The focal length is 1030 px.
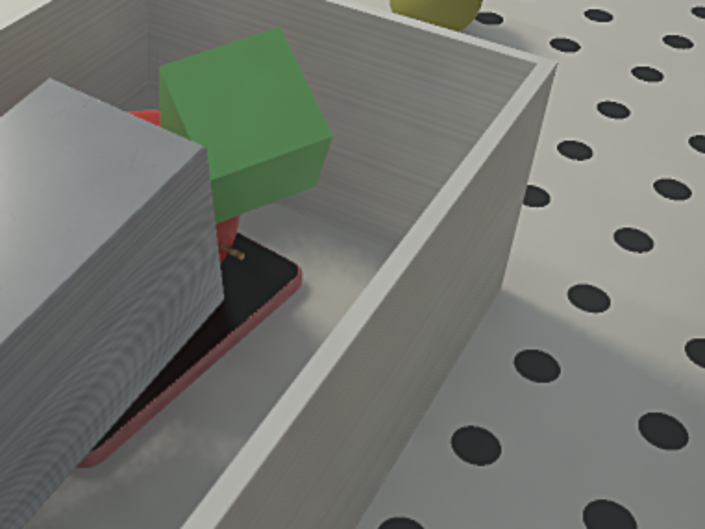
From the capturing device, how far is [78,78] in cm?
45.1

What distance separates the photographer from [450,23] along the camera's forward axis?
64.2 centimetres

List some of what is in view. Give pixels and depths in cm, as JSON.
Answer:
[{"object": "cube", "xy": [247, 121], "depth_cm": 35.3}]

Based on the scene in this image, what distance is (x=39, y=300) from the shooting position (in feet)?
0.890

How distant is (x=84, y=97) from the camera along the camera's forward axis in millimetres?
326

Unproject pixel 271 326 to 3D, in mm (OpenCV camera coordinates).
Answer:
(-36, 27, 449)

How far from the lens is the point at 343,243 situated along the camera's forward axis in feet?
1.630

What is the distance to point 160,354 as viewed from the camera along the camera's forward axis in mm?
342

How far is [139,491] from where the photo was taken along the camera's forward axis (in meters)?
0.378

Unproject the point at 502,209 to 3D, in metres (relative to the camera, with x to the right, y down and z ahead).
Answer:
(0.059, -0.022, 0.418)

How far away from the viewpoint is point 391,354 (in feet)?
1.086
